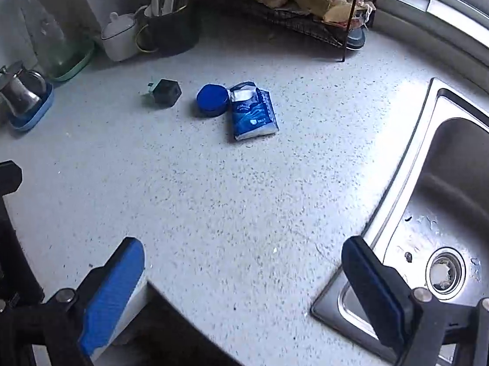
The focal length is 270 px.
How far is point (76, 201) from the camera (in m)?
0.303
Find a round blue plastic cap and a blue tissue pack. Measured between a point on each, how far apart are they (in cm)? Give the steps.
Round blue plastic cap: pixel (213, 97), depth ≈ 33.4 cm
Blue tissue pack: pixel (252, 109), depth ≈ 32.0 cm
Gap in the image plane ≈ 5.3 cm
Depth gap = 33.4 − 32.0 = 1.4 cm
Straight-line distance = √(gap in the image plane² + depth gap²) = √(5.3² + 1.4²) = 5.5 cm
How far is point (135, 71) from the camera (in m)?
0.420
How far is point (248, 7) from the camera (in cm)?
41.4
